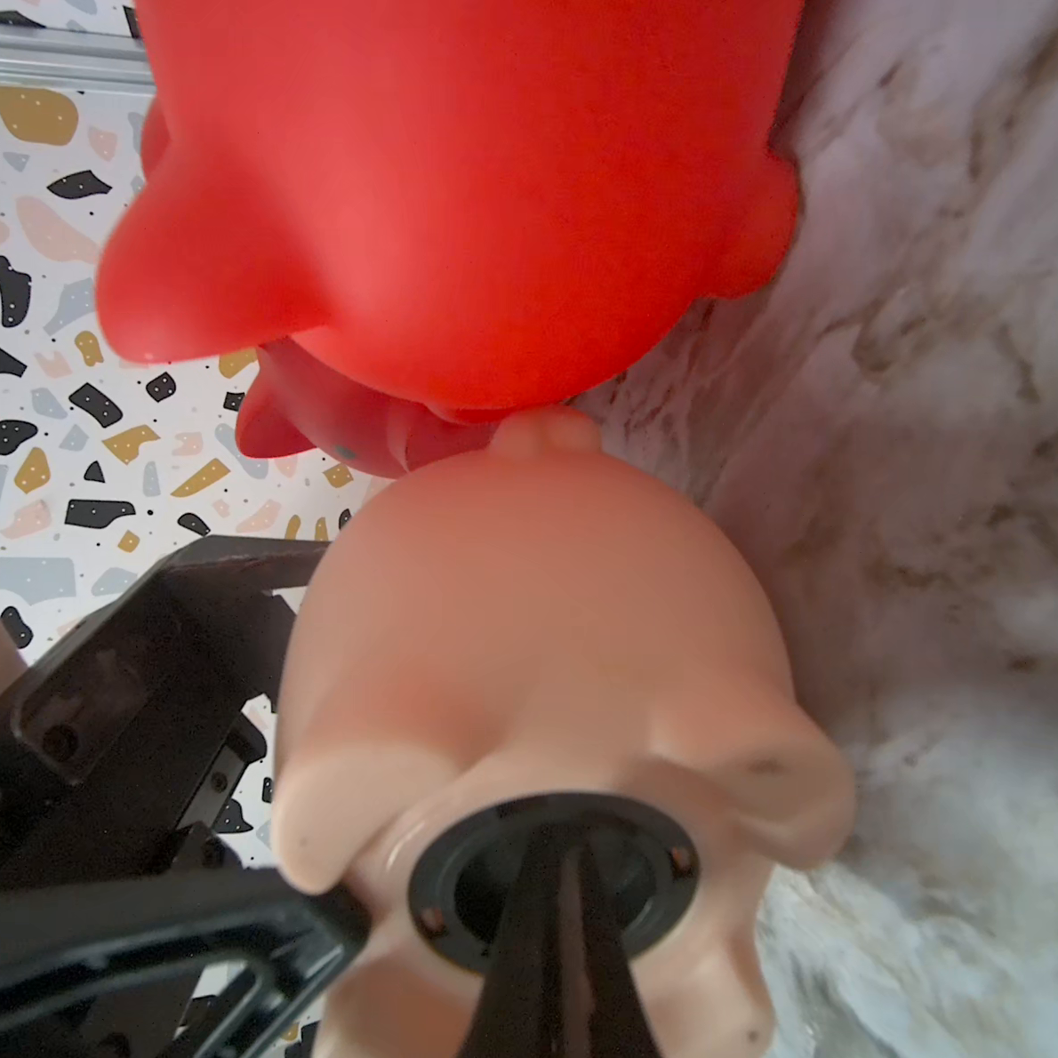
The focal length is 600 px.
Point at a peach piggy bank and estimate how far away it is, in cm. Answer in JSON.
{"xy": [537, 642], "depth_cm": 8.2}
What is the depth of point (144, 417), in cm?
60.8
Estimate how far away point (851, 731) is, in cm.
11.2
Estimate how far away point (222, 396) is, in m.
0.63
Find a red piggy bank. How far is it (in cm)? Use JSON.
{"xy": [454, 190], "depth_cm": 7.6}
